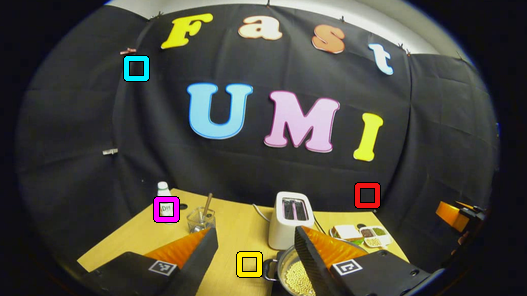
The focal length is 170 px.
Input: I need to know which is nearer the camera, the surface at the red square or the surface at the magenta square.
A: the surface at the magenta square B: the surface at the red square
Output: A
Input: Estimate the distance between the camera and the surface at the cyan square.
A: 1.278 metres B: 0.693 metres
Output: B
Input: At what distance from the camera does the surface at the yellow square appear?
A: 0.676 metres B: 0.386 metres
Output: B
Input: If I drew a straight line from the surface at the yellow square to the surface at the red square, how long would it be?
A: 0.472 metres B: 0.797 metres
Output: B
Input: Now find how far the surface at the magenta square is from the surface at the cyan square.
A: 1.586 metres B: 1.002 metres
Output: B
